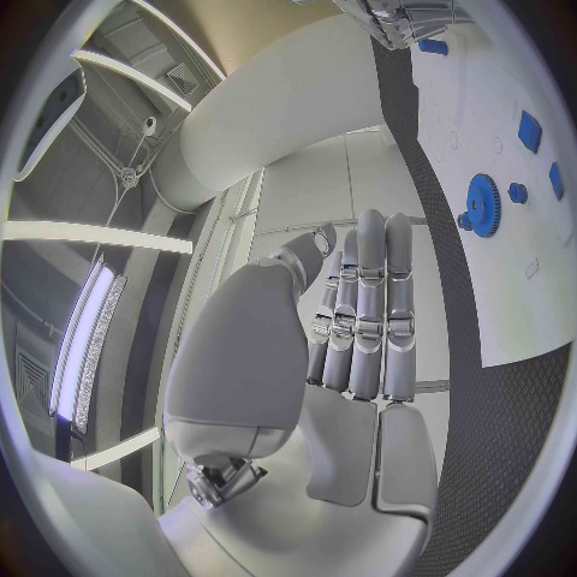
Let me know the depth of point [180, 166]. Answer: 117.1 cm
Check the photo: how much farther is point [311, 183] than point [414, 132]? Answer: 104.2 cm
How far from the camera would you say point [428, 303] is? Answer: 73.8 cm
If I'm looking through this camera, how far away is point [207, 200]? Answer: 156.7 cm
How far do you reckon point [428, 303] is from point [311, 183]? Answer: 114.0 cm
Need to know if point [279, 182] is further from the camera than point [418, 354]. Answer: yes
Determine the distance from point [180, 166] to point [279, 182]. Answer: 97.3 cm
